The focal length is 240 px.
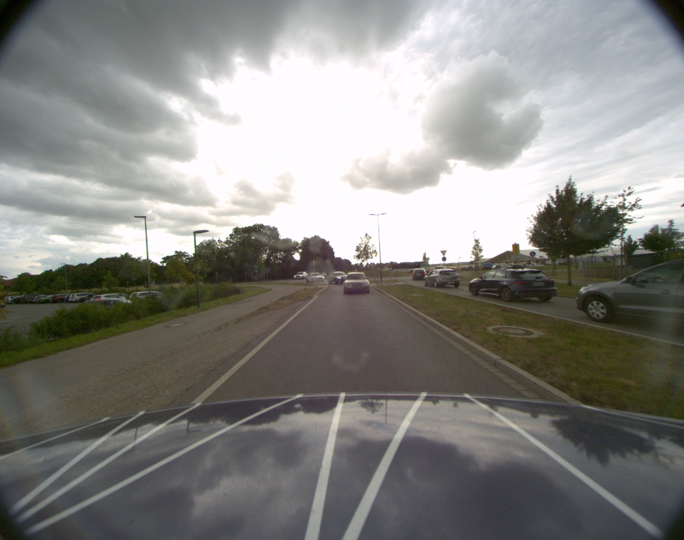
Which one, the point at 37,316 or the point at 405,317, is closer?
the point at 405,317

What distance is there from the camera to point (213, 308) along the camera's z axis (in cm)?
1290

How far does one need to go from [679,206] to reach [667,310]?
27.5m

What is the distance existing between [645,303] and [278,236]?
7093 cm

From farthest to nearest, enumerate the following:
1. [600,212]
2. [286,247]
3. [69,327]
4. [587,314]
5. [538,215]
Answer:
[286,247], [538,215], [600,212], [69,327], [587,314]

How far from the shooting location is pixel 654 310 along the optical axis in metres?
5.05

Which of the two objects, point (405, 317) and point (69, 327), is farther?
point (69, 327)

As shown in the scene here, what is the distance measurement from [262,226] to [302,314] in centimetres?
6285

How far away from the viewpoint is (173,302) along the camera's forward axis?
1431 centimetres

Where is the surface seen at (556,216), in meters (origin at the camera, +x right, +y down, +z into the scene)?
(14.20, -3.78, 16.04)

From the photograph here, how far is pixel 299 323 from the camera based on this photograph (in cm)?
769

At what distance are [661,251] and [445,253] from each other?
3268 cm

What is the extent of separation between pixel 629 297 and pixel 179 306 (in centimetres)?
1998

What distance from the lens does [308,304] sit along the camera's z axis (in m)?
12.3

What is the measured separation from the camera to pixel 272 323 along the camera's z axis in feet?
27.7

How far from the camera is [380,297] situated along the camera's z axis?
14051 mm

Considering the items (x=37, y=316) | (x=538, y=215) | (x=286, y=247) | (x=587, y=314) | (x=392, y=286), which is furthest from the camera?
(x=286, y=247)

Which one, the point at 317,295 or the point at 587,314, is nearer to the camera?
the point at 587,314

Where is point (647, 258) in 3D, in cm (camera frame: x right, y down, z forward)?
(3598, -169, 2838)

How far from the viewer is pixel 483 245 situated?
111 feet

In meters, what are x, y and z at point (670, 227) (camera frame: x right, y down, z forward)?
(43.39, -5.93, 31.81)

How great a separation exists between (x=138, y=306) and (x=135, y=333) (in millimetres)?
5433

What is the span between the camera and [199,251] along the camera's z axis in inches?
2964
